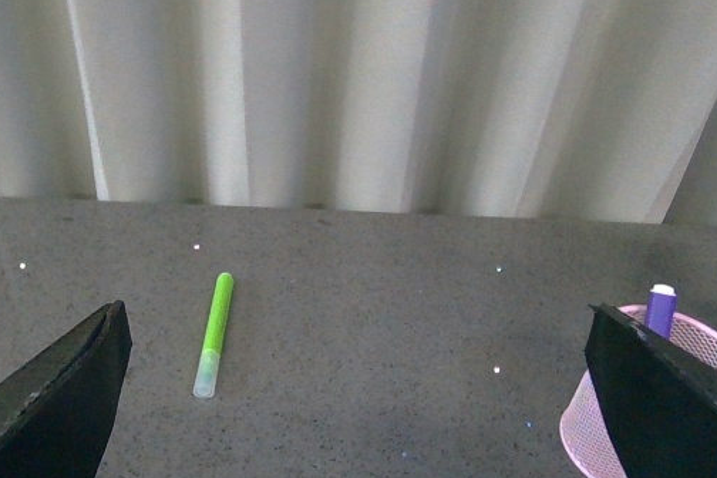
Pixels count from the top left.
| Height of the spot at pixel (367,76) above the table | 162 millimetres |
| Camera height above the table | 352 millimetres |
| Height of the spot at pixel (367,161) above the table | 65 millimetres |
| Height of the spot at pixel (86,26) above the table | 204 millimetres |
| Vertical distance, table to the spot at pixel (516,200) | 23 millimetres |
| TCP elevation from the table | 281 millimetres |
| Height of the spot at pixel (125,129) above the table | 90 millimetres |
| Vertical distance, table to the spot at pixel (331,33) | 197 millimetres |
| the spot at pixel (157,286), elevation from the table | 0 millimetres |
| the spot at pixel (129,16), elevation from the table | 211 millimetres |
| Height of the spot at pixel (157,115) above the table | 99 millimetres |
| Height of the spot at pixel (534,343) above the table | 0 millimetres |
